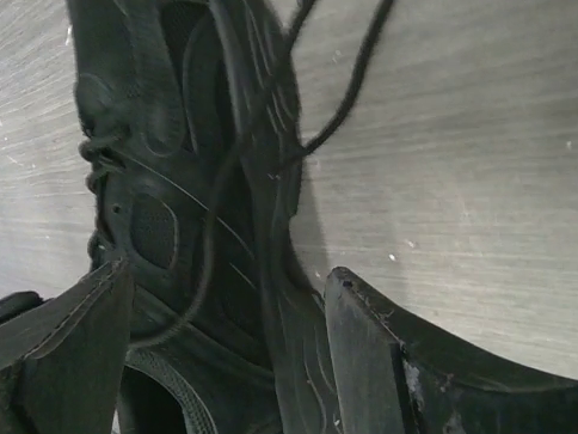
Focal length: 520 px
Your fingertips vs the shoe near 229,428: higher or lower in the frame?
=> Higher.
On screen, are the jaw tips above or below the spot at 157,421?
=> Above.
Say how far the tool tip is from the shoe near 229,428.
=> Roughly 9.0 centimetres.
